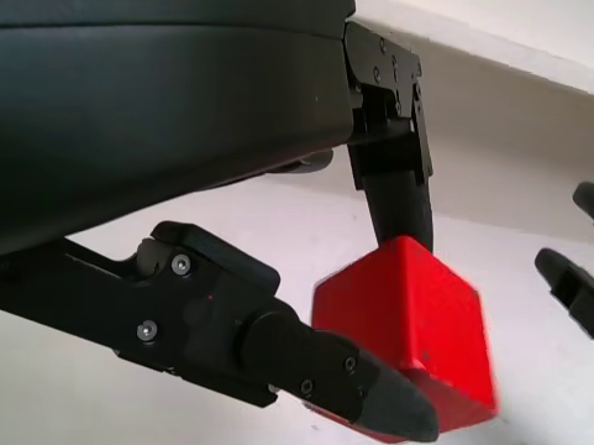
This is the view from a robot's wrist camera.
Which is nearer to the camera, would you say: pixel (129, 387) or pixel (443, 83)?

pixel (129, 387)

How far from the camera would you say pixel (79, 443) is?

around 20.8 cm

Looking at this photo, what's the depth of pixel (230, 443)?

around 22.3 cm

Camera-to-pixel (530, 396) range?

around 32.6 cm

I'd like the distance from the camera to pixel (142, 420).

around 22.4 cm

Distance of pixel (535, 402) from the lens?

around 32.2 cm

